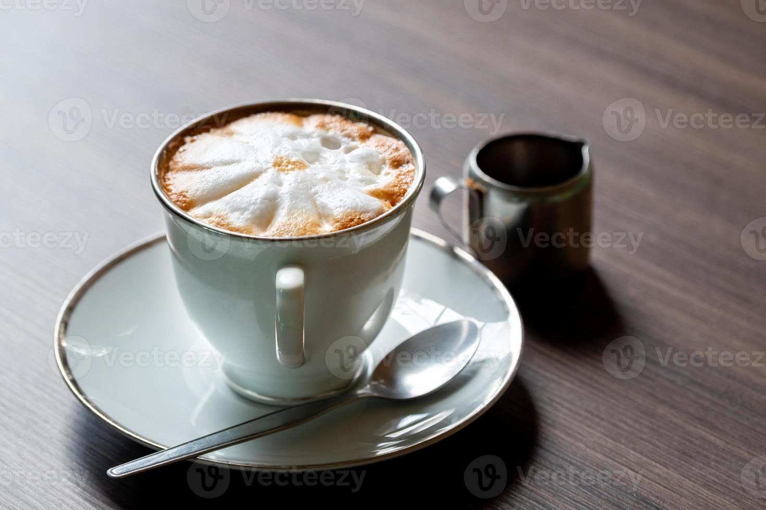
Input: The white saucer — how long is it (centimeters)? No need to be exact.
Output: 15 cm or so.
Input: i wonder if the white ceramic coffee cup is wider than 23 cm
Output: No
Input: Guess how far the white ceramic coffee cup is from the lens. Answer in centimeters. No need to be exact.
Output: Somewhere near 35 cm.
